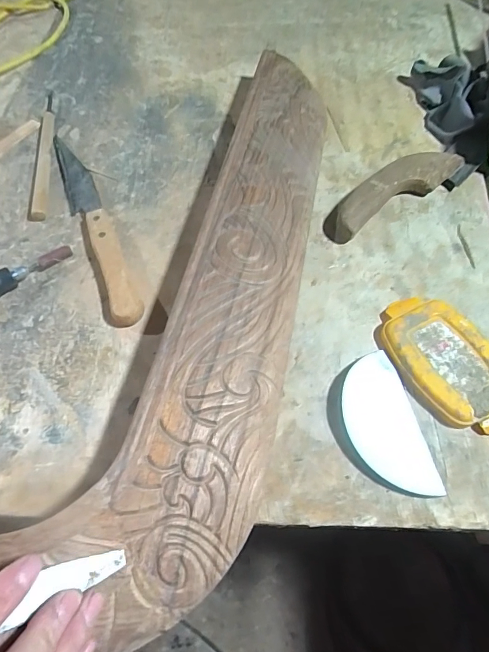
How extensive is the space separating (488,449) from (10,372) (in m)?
0.398

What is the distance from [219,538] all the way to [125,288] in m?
0.226

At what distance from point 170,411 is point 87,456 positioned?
85 millimetres

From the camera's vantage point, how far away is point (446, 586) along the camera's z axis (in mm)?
940

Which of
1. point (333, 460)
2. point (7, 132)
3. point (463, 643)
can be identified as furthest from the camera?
point (463, 643)

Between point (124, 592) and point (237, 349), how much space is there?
0.568 feet

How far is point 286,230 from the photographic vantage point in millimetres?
386

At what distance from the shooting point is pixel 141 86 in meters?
0.569

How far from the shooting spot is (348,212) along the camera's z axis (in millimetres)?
404

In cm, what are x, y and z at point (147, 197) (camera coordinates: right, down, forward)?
(-11.1, -14.6, 45.3)

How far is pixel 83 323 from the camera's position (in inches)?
14.56

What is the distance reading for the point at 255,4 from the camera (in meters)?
0.702

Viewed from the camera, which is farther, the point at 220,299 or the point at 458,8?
the point at 458,8

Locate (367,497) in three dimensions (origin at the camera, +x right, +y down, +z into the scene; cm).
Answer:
(8.9, 12.5, 28.9)

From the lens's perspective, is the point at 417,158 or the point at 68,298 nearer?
the point at 68,298

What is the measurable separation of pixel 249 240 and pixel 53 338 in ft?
0.660

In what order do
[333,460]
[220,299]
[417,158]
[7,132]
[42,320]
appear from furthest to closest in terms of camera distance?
[7,132] → [417,158] → [42,320] → [220,299] → [333,460]

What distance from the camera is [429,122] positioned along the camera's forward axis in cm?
51.1

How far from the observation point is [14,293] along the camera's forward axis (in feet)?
1.275

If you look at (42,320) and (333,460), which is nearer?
(333,460)

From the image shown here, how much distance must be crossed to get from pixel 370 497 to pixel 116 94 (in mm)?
597

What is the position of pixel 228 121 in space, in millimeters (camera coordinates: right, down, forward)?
(-21, -269, 523)

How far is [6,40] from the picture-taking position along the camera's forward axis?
0.648 meters
